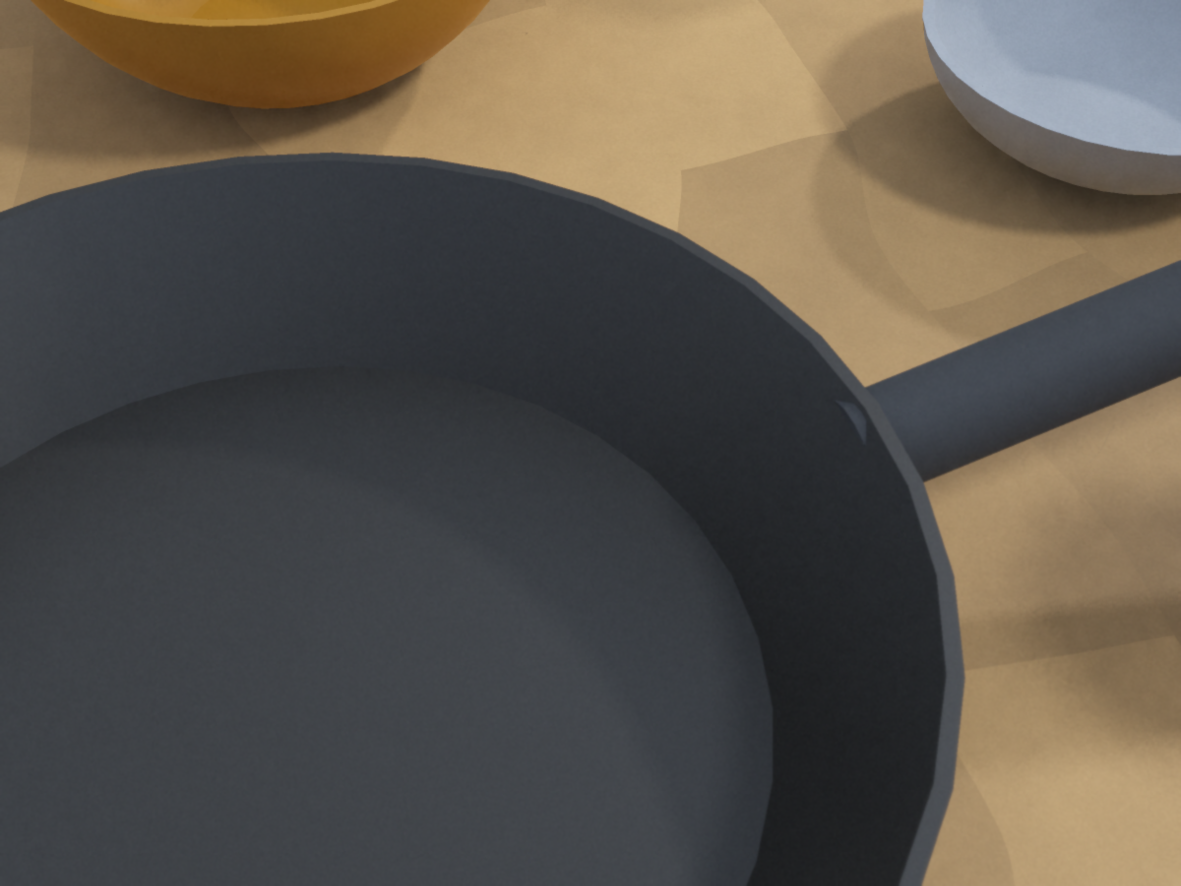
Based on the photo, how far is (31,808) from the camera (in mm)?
264

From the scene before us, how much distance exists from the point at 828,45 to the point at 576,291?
16.7 centimetres

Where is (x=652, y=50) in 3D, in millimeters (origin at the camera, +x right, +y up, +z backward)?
(19, 119, -443)

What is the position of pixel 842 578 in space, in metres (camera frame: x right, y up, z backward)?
(0.047, -0.025, -0.273)

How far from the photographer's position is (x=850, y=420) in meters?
0.278

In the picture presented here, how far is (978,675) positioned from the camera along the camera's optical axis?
0.291m

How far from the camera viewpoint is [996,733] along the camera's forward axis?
28.2 cm

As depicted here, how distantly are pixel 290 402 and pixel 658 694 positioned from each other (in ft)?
0.370

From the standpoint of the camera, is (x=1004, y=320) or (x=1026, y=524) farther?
(x=1004, y=320)

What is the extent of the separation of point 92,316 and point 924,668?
0.648 ft

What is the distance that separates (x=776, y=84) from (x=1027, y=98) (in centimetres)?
7.2

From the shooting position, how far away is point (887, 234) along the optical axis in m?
0.384

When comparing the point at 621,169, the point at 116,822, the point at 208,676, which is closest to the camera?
the point at 116,822

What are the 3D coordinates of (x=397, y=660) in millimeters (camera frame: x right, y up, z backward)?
(-38, -42, -287)

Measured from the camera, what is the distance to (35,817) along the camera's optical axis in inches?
10.35

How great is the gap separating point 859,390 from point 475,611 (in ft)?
0.288

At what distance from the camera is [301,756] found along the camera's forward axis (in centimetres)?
27.2

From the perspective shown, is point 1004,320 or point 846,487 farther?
point 1004,320

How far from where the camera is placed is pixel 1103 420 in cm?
33.9

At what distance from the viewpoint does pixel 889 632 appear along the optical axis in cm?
25.6

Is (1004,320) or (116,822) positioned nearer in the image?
(116,822)

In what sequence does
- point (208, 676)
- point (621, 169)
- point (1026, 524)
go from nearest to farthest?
point (208, 676) < point (1026, 524) < point (621, 169)

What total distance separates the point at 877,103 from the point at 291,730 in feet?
0.837
